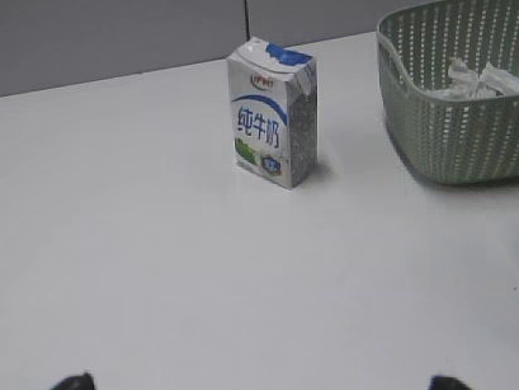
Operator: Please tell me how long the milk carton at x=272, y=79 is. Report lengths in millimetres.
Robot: Maybe 113 millimetres.
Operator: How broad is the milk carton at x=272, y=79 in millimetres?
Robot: I'd put it at 69 millimetres.
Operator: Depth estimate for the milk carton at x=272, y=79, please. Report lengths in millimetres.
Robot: Its depth is about 458 millimetres.
